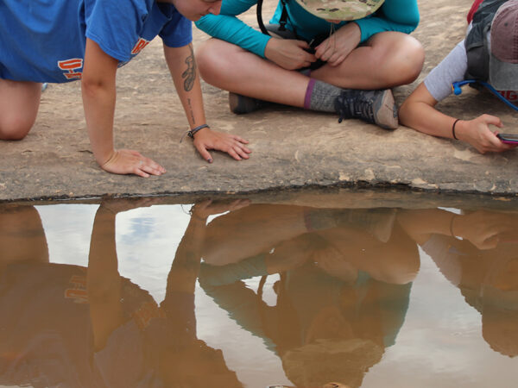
check: width of the gray sock < 20 centimeters?
yes
what is distance of the gray sock to the camera
(Unit: cm) Tell me briefly.
Looks like 259 centimeters.
What's the camera depth reading for the hiking boot near x=368, y=107? (Unit: cm) Tell me briefly.
The hiking boot near x=368, y=107 sits about 251 centimeters away.
How wide is the hiking boot near x=368, y=107, so I know how far to open the claw? (Unit: cm) Tell me briefly.
About 9 centimeters across.
